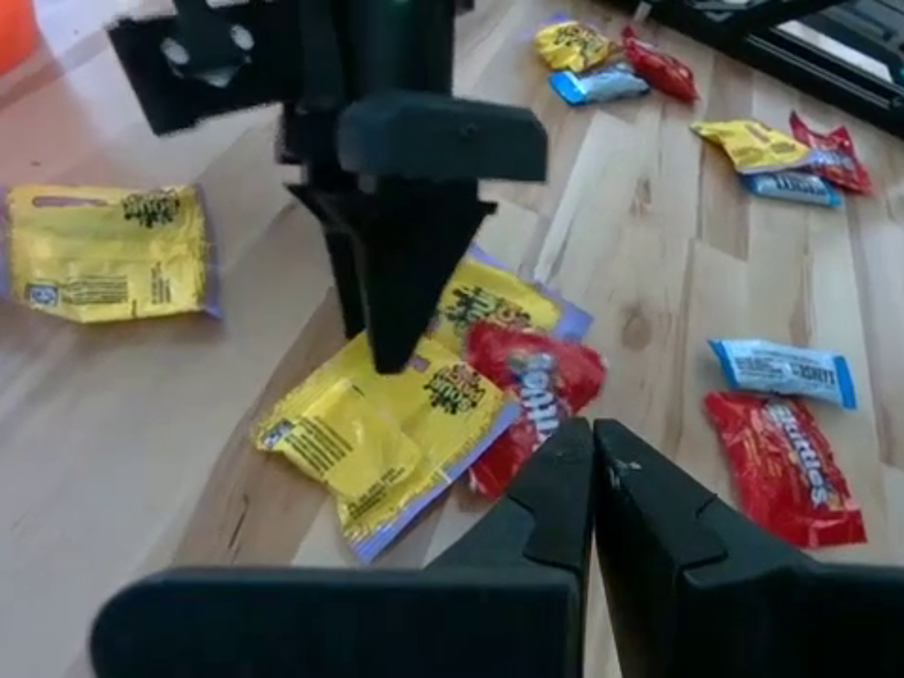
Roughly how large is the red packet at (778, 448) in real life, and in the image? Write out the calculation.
Physical size ≈ 7.9 cm
Opposite edges: (760, 395), (813, 546)
Size in pixels = √((813 - 760)² + (546 - 395)²) = 160 px
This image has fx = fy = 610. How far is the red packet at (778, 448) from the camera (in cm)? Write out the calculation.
Depth = focal length · physical size / size in pixels = 610 · 7.9 / 160 = 30.1 cm
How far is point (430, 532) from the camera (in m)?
0.24
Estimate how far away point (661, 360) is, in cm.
33.3
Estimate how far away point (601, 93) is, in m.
0.46
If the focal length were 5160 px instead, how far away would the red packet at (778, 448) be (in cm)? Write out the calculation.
Depth = focal length · physical size / size in pixels = 5160 · 7.9 / 160 = 254.8 cm
